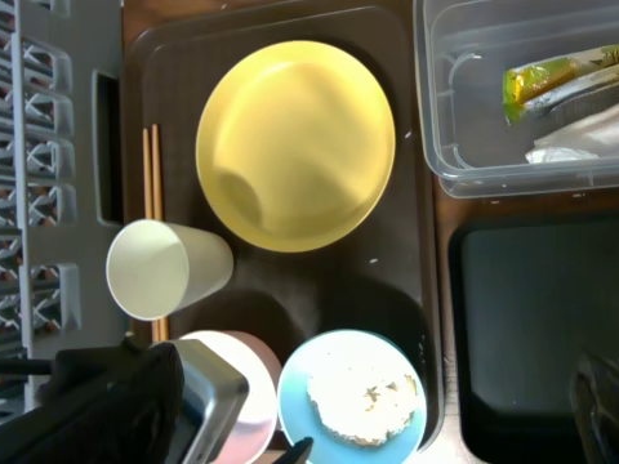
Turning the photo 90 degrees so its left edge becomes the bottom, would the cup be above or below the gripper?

below

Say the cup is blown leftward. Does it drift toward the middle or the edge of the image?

the edge

